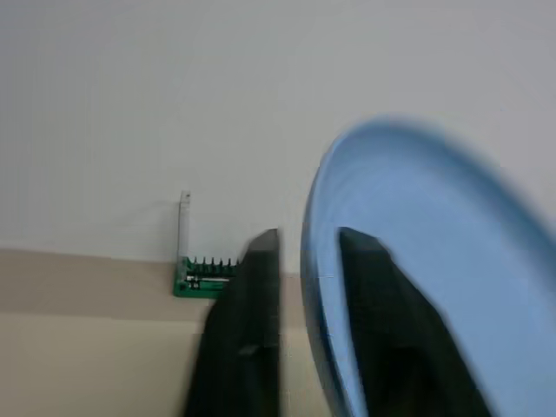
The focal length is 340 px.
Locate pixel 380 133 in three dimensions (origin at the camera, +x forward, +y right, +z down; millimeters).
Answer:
(169, 51, -38)

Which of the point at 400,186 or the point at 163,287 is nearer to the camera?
the point at 400,186

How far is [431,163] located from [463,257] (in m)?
0.055

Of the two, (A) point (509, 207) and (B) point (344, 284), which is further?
(A) point (509, 207)

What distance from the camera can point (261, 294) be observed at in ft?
0.236

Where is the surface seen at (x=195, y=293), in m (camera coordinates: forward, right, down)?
(0.580, -0.142, 0.143)

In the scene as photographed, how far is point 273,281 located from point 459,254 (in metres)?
0.151

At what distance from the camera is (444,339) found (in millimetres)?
65

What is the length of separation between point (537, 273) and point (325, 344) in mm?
182

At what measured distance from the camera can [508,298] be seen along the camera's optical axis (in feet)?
0.613

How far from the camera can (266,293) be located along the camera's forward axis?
7.2 centimetres

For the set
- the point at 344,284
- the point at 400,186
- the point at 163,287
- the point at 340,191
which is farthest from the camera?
the point at 163,287

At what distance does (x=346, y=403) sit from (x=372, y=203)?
0.103 metres

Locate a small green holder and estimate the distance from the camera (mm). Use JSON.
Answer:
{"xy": [204, 276], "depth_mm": 616}

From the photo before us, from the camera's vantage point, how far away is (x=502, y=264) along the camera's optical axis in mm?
197

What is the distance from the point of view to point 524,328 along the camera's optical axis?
17.8cm

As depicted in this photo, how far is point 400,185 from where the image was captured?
18.0cm

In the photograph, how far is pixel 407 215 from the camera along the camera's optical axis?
0.581 ft
